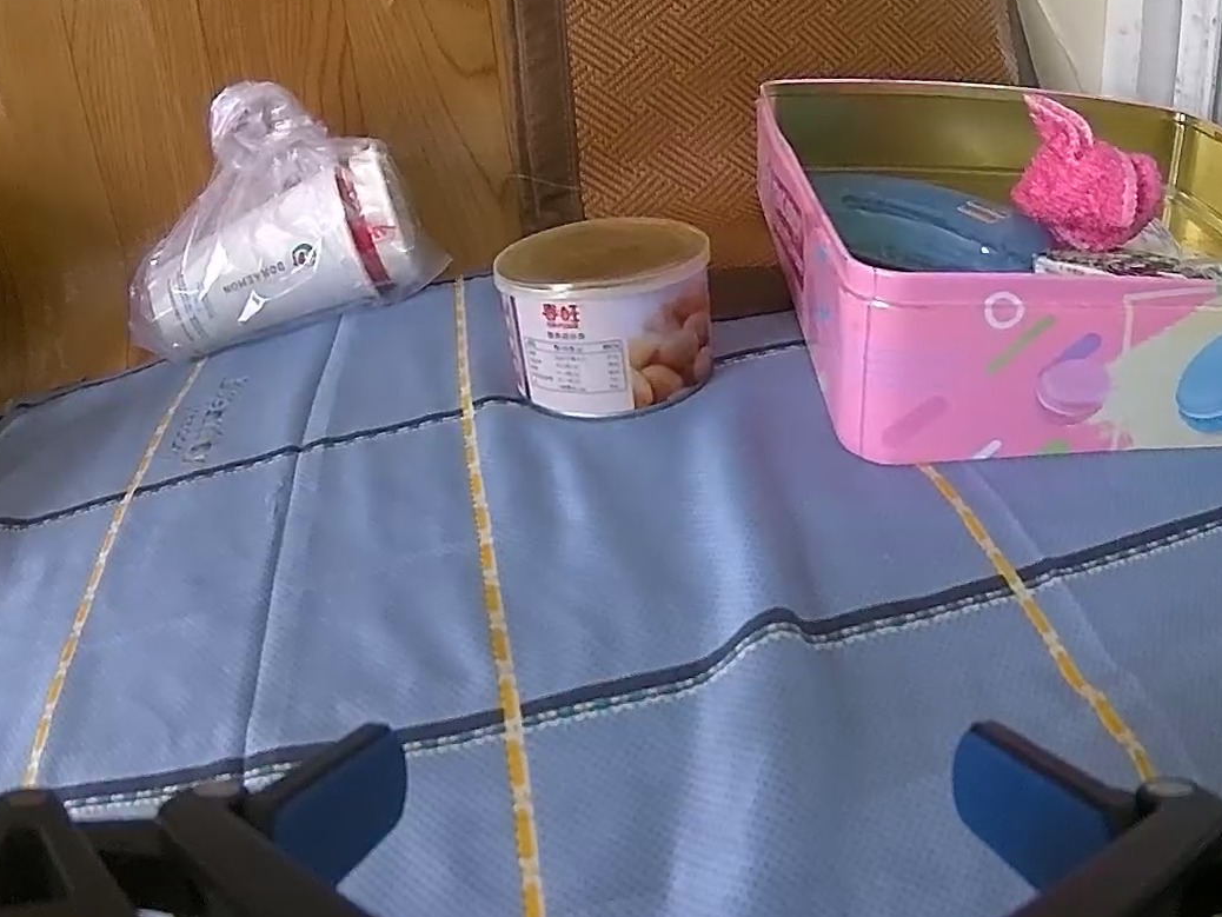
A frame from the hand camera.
width across the can near (608,300) - 8 cm
